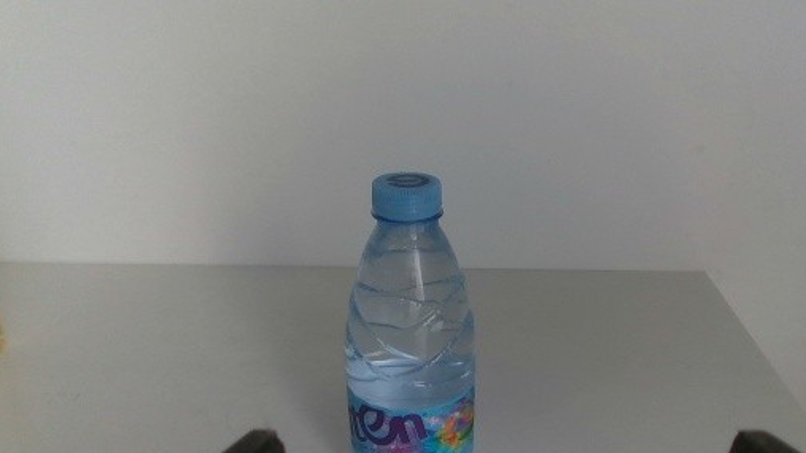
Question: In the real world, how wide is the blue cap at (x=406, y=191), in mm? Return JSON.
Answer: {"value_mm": 31}

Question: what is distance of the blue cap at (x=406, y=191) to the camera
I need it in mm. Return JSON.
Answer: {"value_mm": 319}

